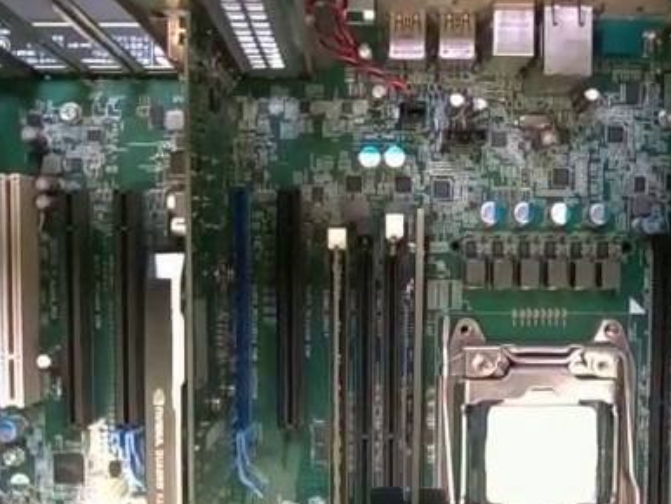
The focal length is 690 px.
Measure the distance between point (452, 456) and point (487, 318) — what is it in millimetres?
55

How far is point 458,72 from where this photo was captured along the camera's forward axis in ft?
0.864

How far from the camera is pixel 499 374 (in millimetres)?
257

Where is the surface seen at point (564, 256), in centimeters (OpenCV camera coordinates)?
(8.8, 0.2, 26.0)

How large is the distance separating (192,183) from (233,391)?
0.085m

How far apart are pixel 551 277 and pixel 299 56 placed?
0.122 m

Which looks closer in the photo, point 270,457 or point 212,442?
point 212,442

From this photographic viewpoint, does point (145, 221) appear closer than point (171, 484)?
No

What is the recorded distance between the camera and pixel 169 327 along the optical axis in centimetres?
19.5

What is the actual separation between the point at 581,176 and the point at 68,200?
0.634 ft

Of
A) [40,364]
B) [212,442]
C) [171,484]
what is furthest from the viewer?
[40,364]

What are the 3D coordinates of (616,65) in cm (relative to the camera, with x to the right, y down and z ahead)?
(10.8, -7.1, 26.3)

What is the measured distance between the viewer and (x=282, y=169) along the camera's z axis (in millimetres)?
265

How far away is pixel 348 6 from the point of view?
23.5cm

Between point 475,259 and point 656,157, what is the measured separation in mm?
81

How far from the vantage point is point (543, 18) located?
0.235 metres

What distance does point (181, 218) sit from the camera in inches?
7.66

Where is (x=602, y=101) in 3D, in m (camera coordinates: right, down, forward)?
(0.102, -0.057, 0.263)

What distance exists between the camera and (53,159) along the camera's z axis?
265 mm

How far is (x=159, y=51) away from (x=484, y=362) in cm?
16.0

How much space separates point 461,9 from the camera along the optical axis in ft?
0.803

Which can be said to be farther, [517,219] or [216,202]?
[517,219]

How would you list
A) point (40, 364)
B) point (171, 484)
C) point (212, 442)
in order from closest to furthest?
point (171, 484), point (212, 442), point (40, 364)
